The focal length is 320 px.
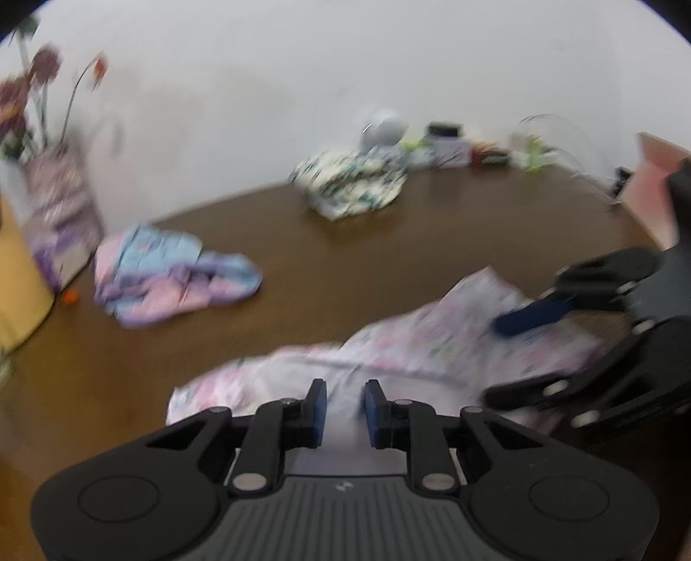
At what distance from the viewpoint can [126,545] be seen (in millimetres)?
34

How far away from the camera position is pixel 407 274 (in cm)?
31.6

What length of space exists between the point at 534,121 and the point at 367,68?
0.553 meters

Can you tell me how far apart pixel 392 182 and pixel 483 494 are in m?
0.482

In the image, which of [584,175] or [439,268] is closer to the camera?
[439,268]

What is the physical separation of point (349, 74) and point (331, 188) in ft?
1.148

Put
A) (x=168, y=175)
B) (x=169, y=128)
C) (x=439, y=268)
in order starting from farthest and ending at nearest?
(x=168, y=175) → (x=169, y=128) → (x=439, y=268)

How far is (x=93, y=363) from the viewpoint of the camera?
245mm

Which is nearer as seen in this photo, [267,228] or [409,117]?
[267,228]

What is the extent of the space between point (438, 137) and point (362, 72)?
0.230m

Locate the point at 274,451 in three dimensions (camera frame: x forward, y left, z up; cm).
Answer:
(7.4, 1.8, -3.5)

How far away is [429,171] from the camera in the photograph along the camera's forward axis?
63.2 cm

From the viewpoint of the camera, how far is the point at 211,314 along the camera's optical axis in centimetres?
29.0

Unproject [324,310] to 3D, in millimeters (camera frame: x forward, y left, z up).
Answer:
(279, 19, 2)

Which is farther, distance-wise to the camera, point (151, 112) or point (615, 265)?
point (151, 112)

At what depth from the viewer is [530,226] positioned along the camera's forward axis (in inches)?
15.56

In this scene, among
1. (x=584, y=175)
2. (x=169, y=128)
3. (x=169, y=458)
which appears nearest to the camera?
(x=169, y=458)

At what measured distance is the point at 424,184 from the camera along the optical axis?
55.5 centimetres

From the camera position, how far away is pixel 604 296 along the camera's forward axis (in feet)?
0.516

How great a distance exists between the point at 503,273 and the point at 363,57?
0.566 meters

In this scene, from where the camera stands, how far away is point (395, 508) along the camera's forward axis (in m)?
0.052

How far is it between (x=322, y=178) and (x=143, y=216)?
1.394 ft

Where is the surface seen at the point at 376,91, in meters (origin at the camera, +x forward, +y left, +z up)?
(0.580, -0.067, 0.488)
